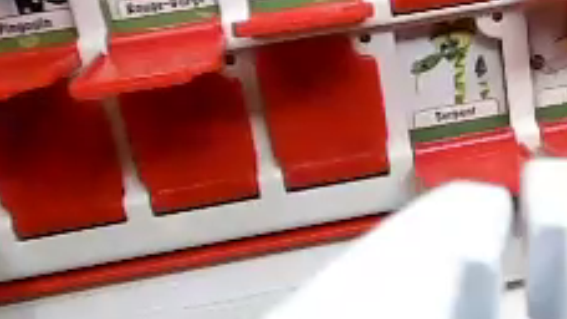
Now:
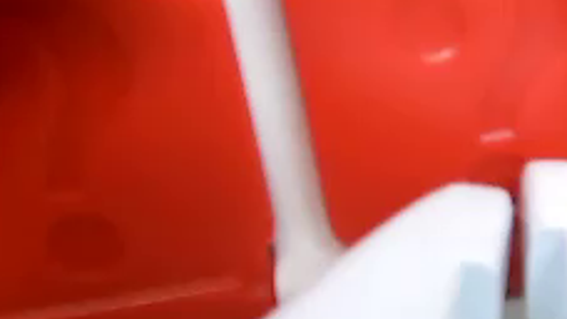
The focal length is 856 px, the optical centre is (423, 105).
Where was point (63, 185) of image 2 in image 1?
[326, 121]
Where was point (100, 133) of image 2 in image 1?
[339, 104]
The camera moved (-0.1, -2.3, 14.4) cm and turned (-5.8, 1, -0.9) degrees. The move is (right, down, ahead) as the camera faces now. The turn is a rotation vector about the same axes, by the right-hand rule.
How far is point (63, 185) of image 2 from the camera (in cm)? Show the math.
Match in image 1: (326, 121)
Lens distortion: small
Corrected for the turn = (326, 121) rotated by (5.8, -1, 0.9) degrees = (311, 32)
Shift in x = 311 - 63 = 248 px
Pixels from centre = 311 - 423 = -112 px
Depth = (focal length × move right - pixels from centre × move ahead) / shift = (856 × (-0.1) - (-112) × 14.4) / 248 = (-85.6 - (-1612.8)) / 248 = 1527.2 / 248 = 6.2 cm
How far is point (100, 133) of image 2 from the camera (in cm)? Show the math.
Match in image 1: (339, 104)
Lens distortion: small
Corrected for the turn = (339, 104) rotated by (5.8, -1, 0.9) degrees = (324, 16)
Shift in x = 324 - 100 = 224 px
Pixels from centre = 324 - 423 = -99 px
Depth = (focal length × move right - pixels from centre × move ahead) / shift = (856 × (-0.1) - (-99) × 14.4) / 224 = (-85.6 - (-1425.6)) / 224 = 1340 / 224 = 6.0 cm
